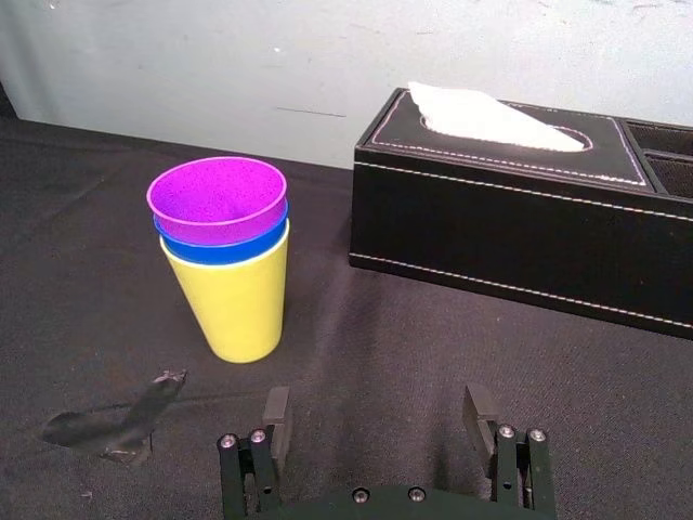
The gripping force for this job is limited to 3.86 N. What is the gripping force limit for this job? 3.86 N
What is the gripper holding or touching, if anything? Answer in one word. Nothing
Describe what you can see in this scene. A stack of purple, blue and yellow cups stands on a dark cloth surface, with a black tissue box with pale stitching to its right. A piece of dark tape is stuck to the cloth at the lower left, and a pale wall is behind. The two open fingers of a gripper show at the bottom of the view.
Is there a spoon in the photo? No, there is no spoon in view.
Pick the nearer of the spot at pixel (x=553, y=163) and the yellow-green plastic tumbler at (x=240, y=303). the yellow-green plastic tumbler at (x=240, y=303)
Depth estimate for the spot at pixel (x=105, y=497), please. 191 mm
